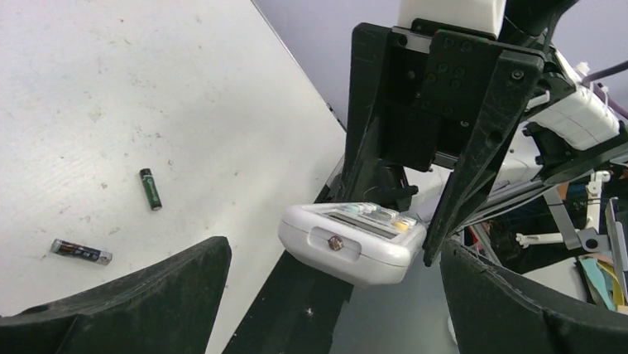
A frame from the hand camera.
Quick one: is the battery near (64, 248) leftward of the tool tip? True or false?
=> true
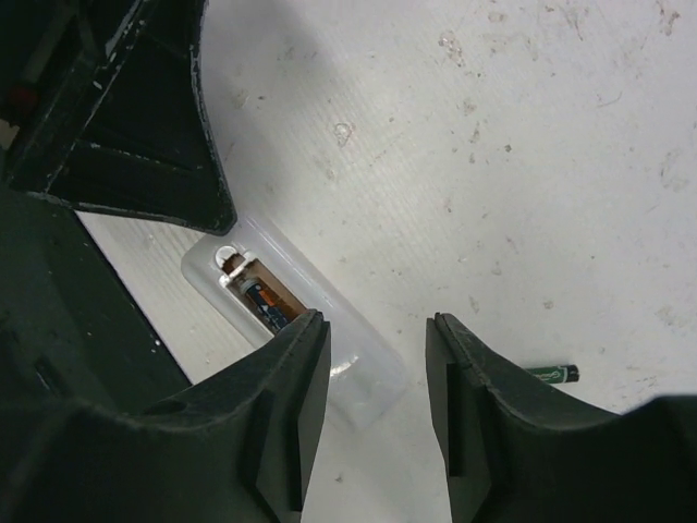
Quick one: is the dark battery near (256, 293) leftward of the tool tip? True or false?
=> true
